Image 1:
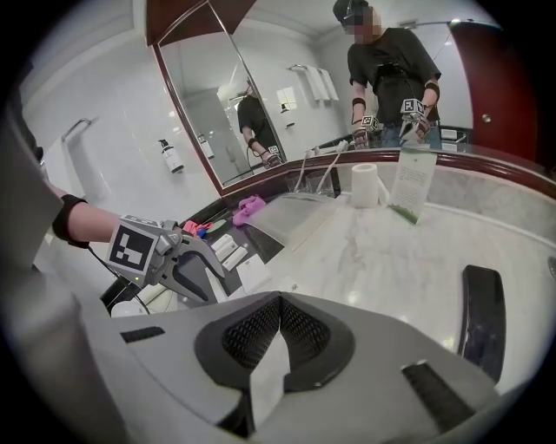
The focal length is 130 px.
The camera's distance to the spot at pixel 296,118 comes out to 85.7 cm.
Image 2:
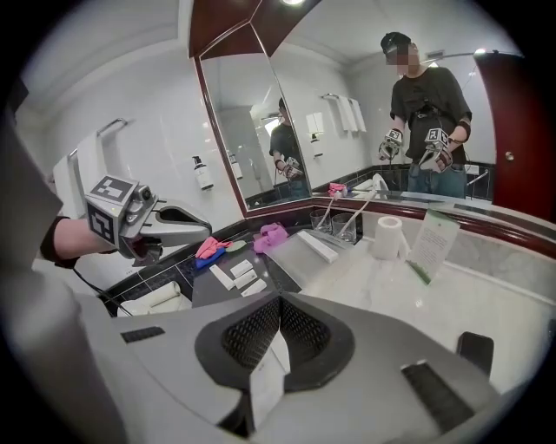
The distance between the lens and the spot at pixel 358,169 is 122.6 cm.
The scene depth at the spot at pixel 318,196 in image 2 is 54.1 cm.
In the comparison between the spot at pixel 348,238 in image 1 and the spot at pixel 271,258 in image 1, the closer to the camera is the spot at pixel 348,238 in image 1.
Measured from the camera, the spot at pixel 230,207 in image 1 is 71.0 cm away.
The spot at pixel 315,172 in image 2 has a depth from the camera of 94.0 cm.
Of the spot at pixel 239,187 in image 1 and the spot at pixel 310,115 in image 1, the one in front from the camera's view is the spot at pixel 239,187 in image 1.
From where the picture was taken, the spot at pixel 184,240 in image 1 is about 19.6 cm away.
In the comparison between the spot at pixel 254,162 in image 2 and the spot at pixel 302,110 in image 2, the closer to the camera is the spot at pixel 254,162 in image 2.
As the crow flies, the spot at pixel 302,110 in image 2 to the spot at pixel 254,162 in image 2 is 64.9 cm.
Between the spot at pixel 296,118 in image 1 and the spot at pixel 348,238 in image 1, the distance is 105.6 cm.
